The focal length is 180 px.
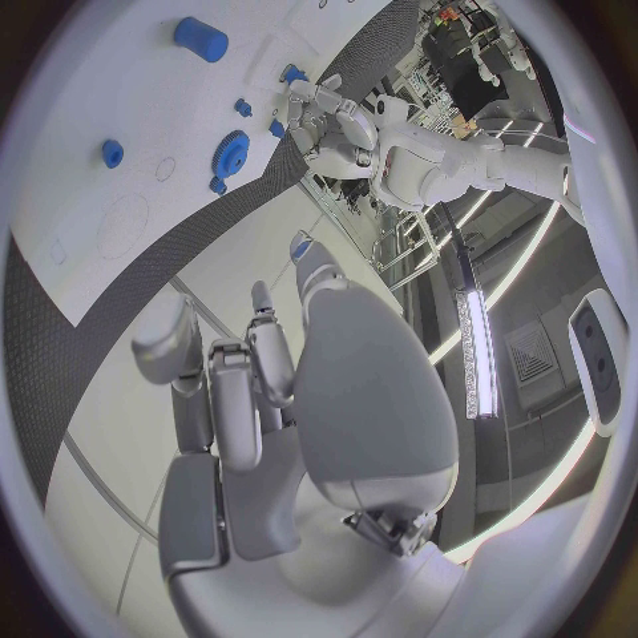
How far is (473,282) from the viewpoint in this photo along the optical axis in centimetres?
52.5

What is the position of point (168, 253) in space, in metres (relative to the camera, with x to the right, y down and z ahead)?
(-0.250, -0.093, 0.242)

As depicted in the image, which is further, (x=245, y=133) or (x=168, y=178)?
(x=245, y=133)

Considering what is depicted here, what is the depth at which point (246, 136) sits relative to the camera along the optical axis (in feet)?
0.627

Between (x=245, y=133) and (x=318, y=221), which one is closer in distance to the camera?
(x=245, y=133)

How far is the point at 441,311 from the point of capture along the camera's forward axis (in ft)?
7.909

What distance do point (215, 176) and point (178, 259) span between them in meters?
0.168

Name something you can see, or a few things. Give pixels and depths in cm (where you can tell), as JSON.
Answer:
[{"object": "gear", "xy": [233, 152], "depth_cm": 18.9}, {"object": "cylinder", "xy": [201, 37]}]

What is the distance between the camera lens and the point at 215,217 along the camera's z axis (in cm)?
32.7

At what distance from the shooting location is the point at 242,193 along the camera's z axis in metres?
0.358

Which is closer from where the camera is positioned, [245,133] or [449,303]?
[245,133]

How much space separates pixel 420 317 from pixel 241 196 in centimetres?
296.3

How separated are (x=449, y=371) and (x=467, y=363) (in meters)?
2.178

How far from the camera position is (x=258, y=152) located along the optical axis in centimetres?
26.9

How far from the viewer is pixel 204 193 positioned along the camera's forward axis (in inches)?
8.66

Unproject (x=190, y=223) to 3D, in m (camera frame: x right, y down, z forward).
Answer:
(-0.214, -0.135, 0.254)

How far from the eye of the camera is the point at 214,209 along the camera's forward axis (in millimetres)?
298

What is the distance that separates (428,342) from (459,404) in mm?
889
